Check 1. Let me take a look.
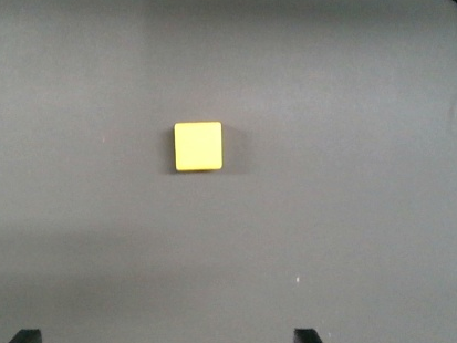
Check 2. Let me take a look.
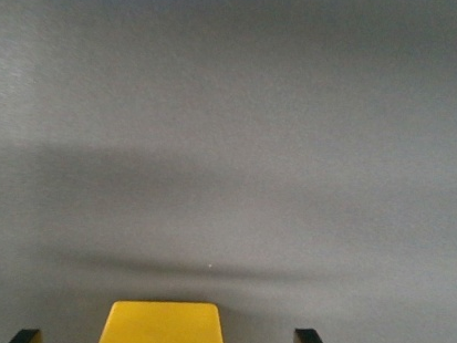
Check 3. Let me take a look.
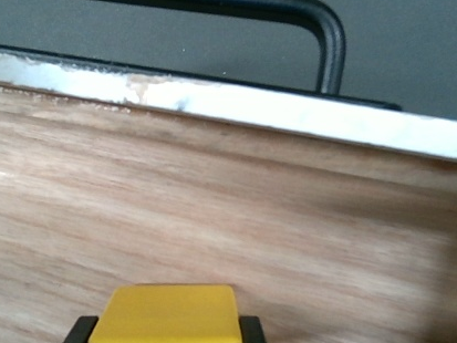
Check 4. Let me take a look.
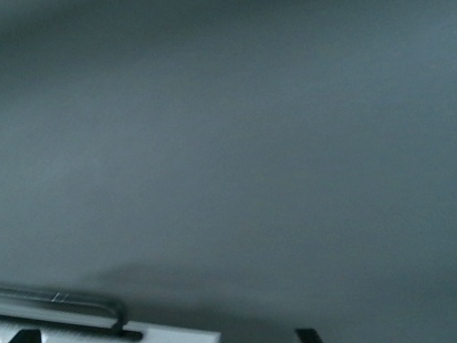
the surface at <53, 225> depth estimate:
521 mm
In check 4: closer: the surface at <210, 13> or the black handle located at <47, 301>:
the black handle located at <47, 301>
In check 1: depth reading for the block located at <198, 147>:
465 mm
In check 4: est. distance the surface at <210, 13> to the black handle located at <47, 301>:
358 mm
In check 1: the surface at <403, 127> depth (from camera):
529 mm
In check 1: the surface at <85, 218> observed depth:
513 mm
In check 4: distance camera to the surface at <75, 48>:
513 mm
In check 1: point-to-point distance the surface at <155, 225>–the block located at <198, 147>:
121 mm
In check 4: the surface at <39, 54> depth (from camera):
518 mm
